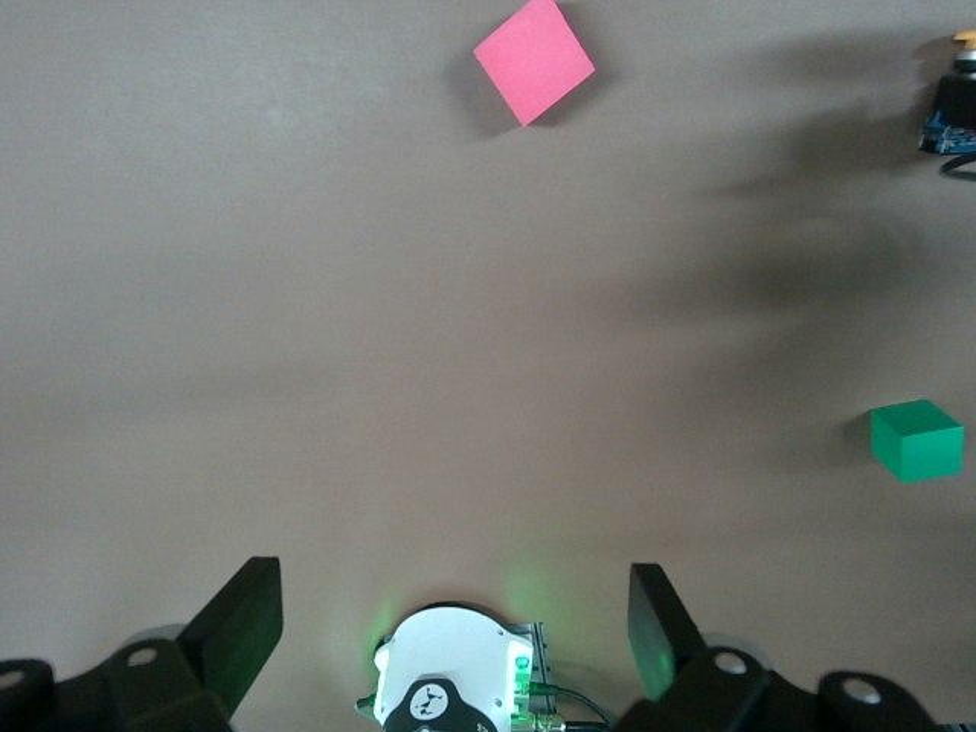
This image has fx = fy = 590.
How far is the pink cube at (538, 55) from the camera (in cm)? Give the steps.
Real span ≈ 5.9 cm
Edges: (495, 84), (572, 33)
Apparent span = sqrt((572 - 495)^2 + (84 - 33)^2) = 92 px
Distance = focal length * real span / apparent span = 590 * 5.9 / 92 = 37.8 cm
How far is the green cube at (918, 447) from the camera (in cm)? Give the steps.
Real span ≈ 7.0 cm
Edges: (911, 401), (924, 478)
Apparent span = sqrt((924 - 911)^2 + (478 - 401)^2) = 78 px
Distance = focal length * real span / apparent span = 590 * 7.0 / 78 = 52.9 cm
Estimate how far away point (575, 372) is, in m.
0.547
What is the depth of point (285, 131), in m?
0.471
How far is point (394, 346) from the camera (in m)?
0.544
